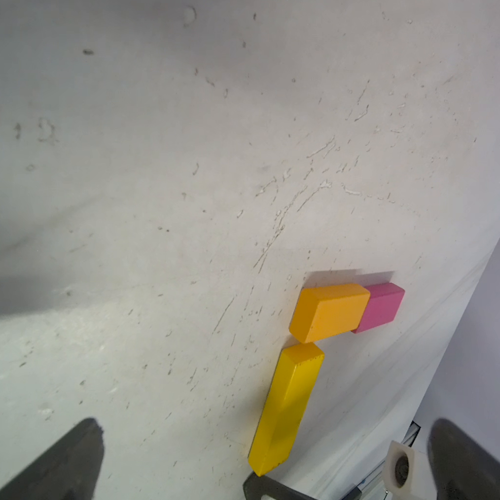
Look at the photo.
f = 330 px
Measured left/right from the fingertips, the long yellow block near (287, 409) sits twelve millimetres to the right.
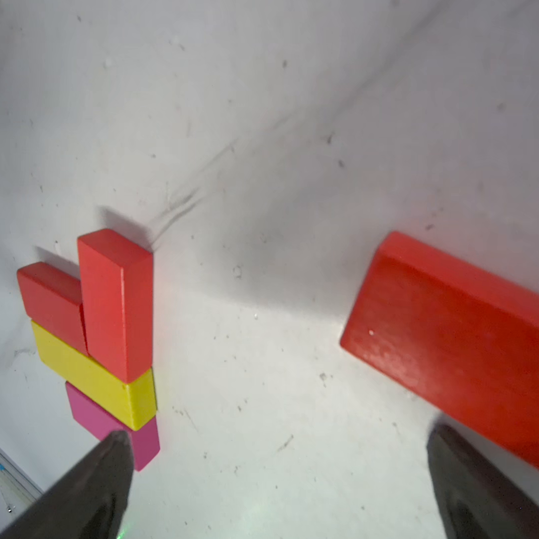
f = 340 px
Measured left/right from the fingertips, the lone red block near (531, 373) sits forty-nine millimetres to the right.
